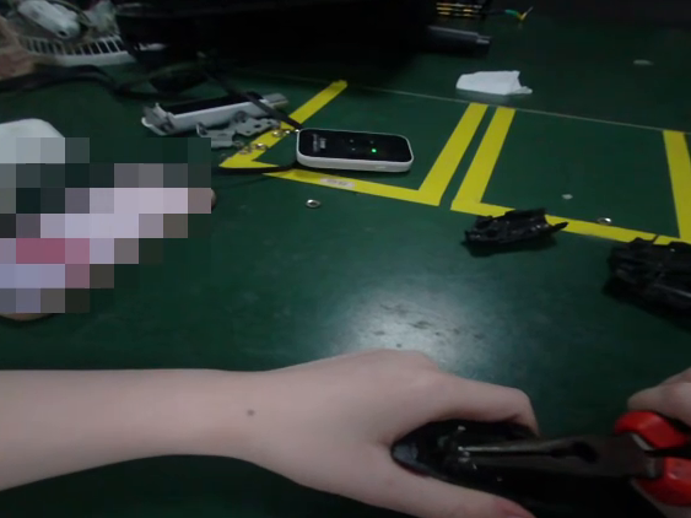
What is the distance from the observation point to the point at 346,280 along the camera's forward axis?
0.25 metres

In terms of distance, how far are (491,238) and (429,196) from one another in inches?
3.21

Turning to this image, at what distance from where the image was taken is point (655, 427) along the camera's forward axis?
0.13 meters

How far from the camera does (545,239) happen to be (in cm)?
28.3

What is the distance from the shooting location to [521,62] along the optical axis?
0.63 m

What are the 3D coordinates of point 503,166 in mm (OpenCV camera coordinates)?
(147, -111, 384)

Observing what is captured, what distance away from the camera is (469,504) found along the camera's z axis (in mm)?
108

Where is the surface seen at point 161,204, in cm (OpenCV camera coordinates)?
(-13.3, -5.0, 30.7)

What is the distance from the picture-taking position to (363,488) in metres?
0.12

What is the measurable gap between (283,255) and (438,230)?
0.378 feet

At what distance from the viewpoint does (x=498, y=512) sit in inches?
4.17

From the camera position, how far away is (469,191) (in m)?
0.34

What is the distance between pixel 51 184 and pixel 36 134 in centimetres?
5.5

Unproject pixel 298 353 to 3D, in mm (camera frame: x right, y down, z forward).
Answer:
(-25, 68, 207)

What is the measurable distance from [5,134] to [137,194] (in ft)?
0.56

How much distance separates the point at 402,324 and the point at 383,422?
10.2 cm

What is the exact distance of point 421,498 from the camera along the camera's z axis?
4.36 inches
